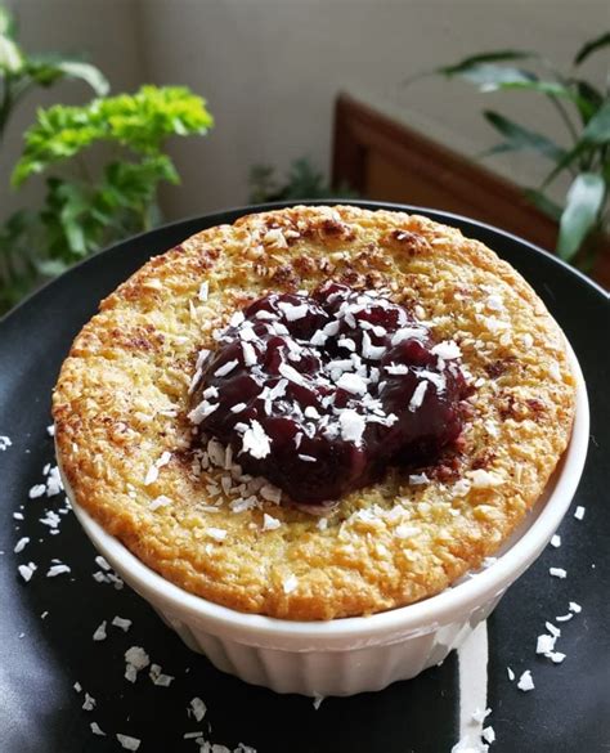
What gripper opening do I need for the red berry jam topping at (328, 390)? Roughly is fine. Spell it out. Five centimetres
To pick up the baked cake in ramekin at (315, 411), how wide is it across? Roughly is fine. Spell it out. Ten centimetres
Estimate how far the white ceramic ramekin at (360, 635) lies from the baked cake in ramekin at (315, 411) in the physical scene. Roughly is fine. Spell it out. Four centimetres
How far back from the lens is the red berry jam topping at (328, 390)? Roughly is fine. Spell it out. Twenty-six centimetres
